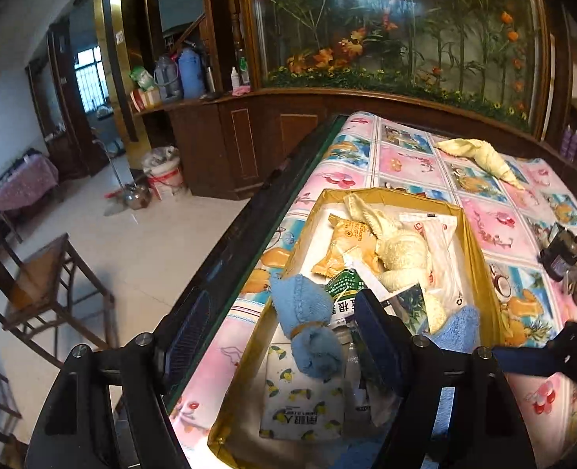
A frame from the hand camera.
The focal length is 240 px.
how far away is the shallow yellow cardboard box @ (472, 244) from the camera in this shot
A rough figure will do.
8 inches

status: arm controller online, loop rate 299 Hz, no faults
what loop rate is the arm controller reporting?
299 Hz

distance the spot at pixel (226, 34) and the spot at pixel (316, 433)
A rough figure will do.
70 inches

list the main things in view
gripper fingers, box, cloths, packets, table, wooden chair, counter, bucket

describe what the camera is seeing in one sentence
A black gripper is over a yellow-edged box of rolled cloths and packets on a table with a colorful patterned cover, with a wooden counter and a chair in the room behind.

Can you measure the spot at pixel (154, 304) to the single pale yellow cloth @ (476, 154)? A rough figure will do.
55 inches

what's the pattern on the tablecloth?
It has a grid of printed pictures, with pink panels and colorful fruit scenes.

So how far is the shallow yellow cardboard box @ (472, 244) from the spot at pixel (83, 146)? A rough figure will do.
150 inches

